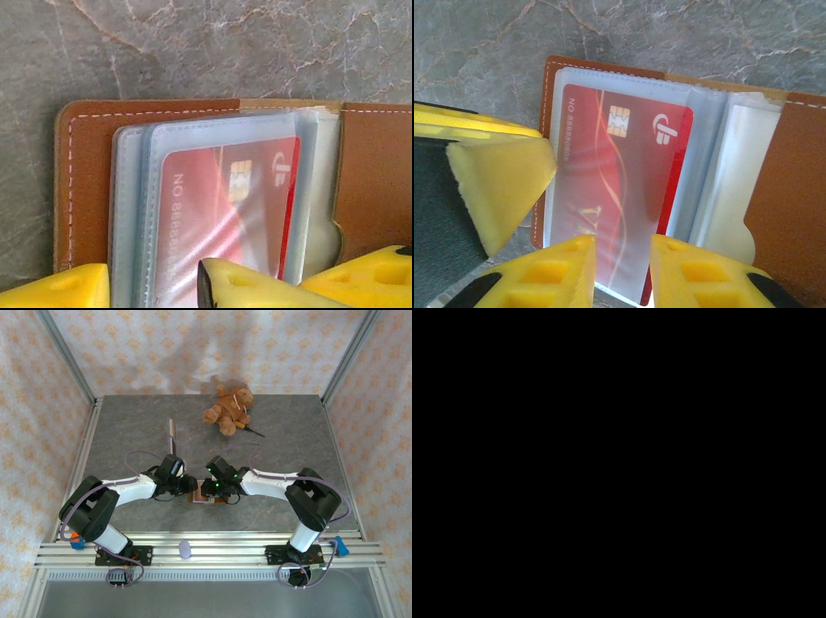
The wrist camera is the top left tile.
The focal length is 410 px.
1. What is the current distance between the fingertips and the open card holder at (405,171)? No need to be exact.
Approximately 4in
